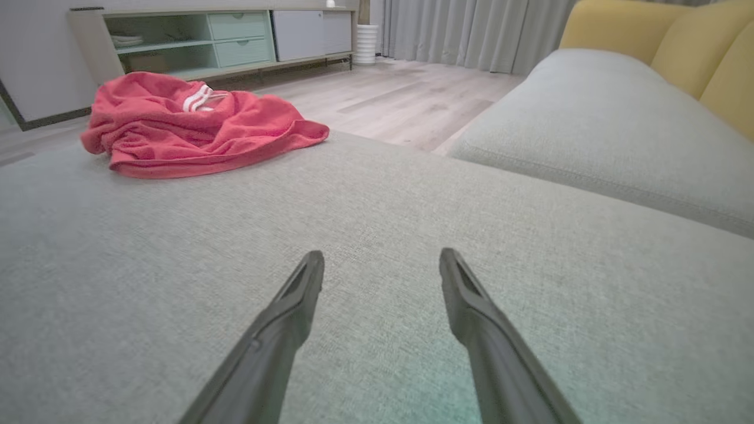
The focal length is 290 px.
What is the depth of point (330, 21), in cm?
238.4
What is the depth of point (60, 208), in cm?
23.1
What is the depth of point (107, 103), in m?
0.316
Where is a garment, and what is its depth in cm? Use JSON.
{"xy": [188, 126], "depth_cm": 30.3}
